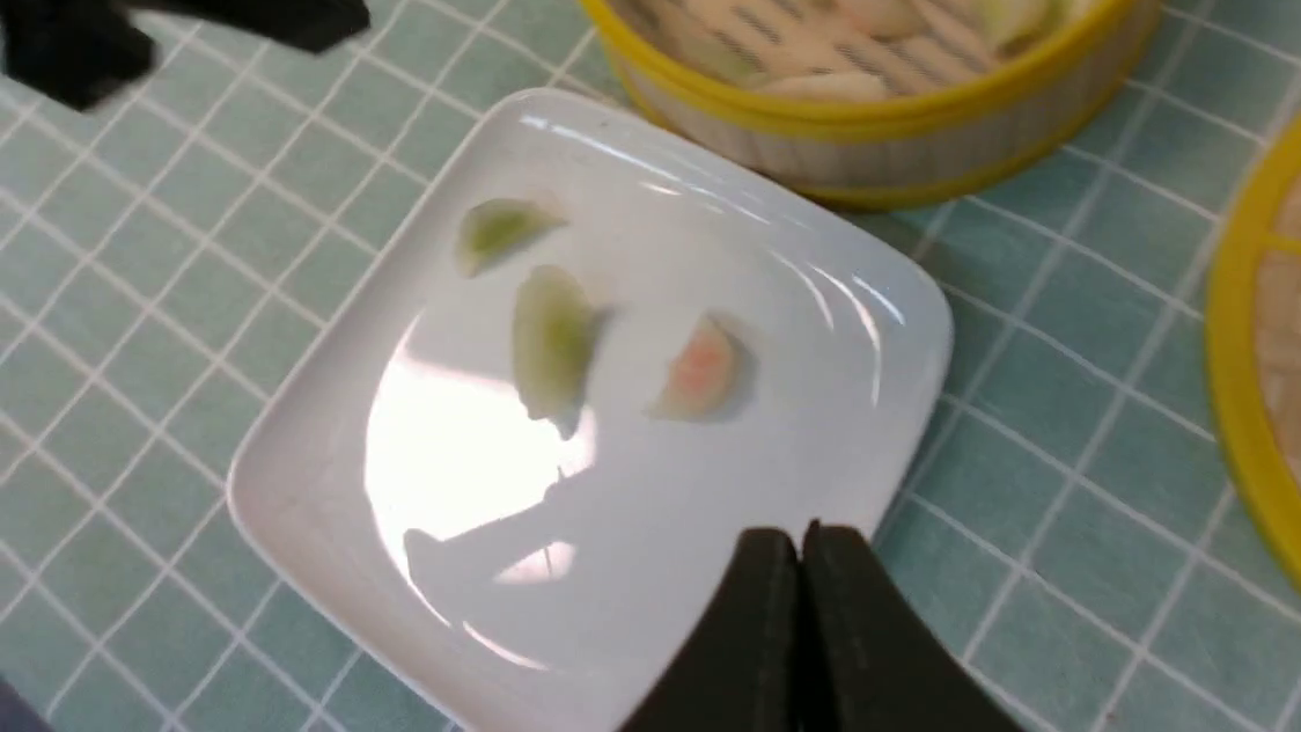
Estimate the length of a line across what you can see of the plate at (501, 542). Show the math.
Actual span ≈ 23.8 cm
Edge pixels: (411, 685), (778, 187)
Apparent span = √((778 − 411)² + (685 − 187)²) = 619 px
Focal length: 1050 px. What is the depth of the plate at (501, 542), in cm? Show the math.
Depth = focal length × actual span ÷ apparent span = 1050 × 23.8 ÷ 619 = 40.4 cm
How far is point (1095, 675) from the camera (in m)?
0.365
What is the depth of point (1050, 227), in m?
0.421
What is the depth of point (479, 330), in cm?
44.7
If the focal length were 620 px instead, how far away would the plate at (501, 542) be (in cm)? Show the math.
Depth = focal length × actual span ÷ apparent span = 620 × 23.8 ÷ 619 = 23.8 cm
